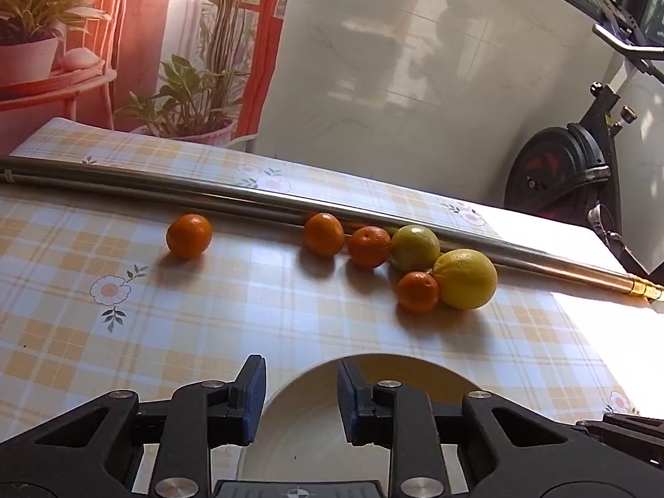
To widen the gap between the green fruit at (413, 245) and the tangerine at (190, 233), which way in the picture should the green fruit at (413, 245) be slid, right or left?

right

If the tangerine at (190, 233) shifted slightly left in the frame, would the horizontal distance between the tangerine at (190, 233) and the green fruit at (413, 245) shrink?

no

